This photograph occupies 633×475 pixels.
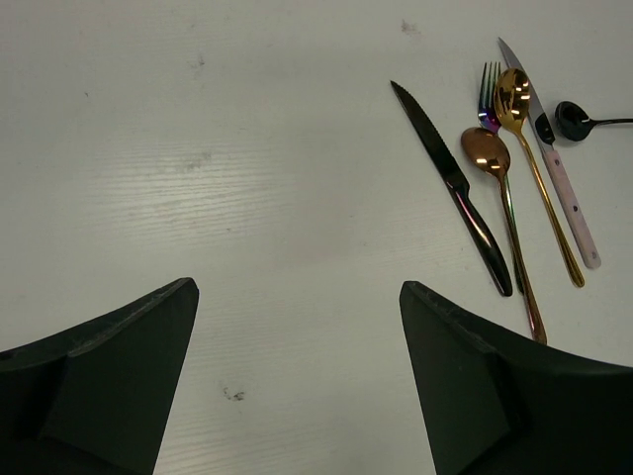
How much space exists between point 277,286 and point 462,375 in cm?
22.9

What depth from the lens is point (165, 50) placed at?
0.321m

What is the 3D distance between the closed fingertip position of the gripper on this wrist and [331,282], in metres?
0.170

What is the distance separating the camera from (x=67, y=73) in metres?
0.307

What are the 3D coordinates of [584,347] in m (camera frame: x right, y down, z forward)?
(0.243, 0.094, 0.343)

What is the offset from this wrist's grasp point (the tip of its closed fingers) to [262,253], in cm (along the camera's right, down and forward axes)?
(-3.5, -0.9, 16.2)

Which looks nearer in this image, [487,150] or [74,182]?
[74,182]

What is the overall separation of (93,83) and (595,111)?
461 mm

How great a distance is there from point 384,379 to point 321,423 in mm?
60

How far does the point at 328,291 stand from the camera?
316mm

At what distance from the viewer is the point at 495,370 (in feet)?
0.245

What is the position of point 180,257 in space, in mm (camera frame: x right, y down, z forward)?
(-103, 11, 302)

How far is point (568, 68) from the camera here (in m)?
0.377

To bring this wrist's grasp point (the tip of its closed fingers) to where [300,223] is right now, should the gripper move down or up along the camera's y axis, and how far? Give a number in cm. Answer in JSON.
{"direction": "up", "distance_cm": 3.4}

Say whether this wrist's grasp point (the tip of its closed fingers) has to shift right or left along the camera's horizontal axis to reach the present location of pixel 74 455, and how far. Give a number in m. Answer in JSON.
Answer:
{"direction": "left", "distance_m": 0.042}

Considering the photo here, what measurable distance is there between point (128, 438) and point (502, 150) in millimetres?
351

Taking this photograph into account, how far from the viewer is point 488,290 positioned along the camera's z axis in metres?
0.336

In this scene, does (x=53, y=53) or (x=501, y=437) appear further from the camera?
(x=53, y=53)

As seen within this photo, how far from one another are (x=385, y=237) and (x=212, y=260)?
0.472ft

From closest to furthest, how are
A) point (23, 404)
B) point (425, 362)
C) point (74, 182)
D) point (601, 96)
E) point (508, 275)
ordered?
point (23, 404) → point (425, 362) → point (74, 182) → point (508, 275) → point (601, 96)

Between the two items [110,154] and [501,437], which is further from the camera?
[110,154]

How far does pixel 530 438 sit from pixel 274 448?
0.270 m

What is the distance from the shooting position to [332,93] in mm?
338

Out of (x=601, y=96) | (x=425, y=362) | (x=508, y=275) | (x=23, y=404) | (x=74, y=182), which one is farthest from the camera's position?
(x=601, y=96)

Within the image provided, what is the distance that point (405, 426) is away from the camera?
0.311 metres

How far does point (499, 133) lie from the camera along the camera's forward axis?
0.358 metres

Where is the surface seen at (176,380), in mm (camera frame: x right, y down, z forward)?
(-46, 47, 131)
